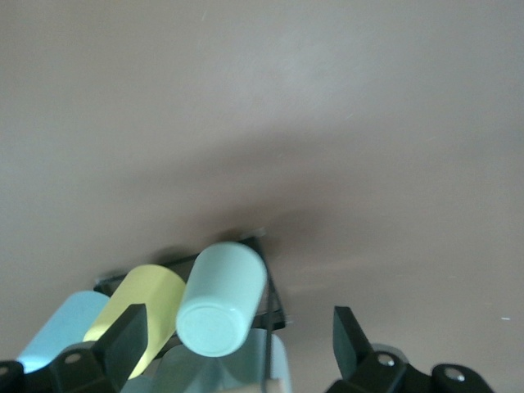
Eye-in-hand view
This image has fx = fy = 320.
(1) Along the gripper's pointing direction, would the yellow cup @ (153, 286) lie beyond a 30 centimeters advance? Yes or no?
Solution: no
(2) In this wrist-cam shot, is the light blue cup @ (228, 276) on the left or the right side of the fingers?
Solution: left
(3) By how much, and which way, is the yellow cup @ (153, 286) off to the side of the gripper, in cm?
Solution: left by 9.2 centimeters
